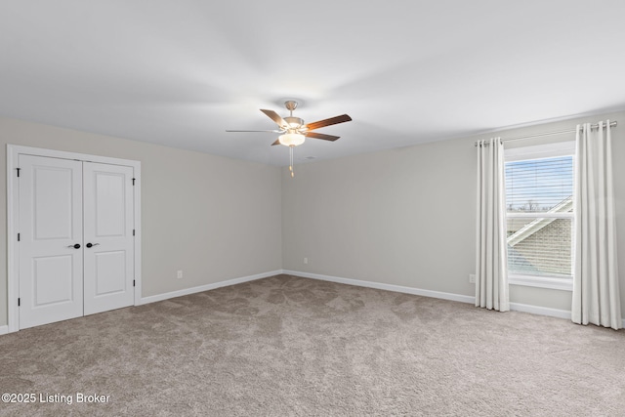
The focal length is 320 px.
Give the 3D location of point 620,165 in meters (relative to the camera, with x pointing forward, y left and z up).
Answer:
(3.68, -3.52, 0.49)

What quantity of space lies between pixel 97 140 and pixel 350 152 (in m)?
3.90

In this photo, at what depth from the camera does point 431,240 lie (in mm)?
5125

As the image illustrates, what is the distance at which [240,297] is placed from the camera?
515 cm

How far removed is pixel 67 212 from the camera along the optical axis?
4160 millimetres

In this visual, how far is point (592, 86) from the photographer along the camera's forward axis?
117 inches

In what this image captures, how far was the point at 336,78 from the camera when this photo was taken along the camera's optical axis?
9.00 ft

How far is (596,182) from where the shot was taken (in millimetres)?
3754

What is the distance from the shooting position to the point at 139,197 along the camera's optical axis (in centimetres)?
486

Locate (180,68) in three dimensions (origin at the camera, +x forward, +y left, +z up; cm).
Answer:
(252, 104, 109)

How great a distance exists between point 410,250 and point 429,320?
1543mm

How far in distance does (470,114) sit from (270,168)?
4.24 m

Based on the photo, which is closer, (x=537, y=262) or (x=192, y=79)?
(x=192, y=79)

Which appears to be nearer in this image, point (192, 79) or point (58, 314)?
point (192, 79)

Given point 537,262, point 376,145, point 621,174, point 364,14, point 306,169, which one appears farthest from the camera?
point 306,169

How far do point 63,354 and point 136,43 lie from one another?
2.92m

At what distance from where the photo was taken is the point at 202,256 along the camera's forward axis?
18.7 ft

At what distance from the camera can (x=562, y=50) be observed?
2318 mm

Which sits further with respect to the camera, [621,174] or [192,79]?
[621,174]

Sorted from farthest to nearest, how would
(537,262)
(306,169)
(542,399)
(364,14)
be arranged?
(306,169)
(537,262)
(542,399)
(364,14)

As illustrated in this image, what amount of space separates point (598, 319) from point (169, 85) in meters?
5.18

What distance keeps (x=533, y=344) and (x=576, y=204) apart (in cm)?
180

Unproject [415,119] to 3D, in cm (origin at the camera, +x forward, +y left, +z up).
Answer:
(391, -125, 108)
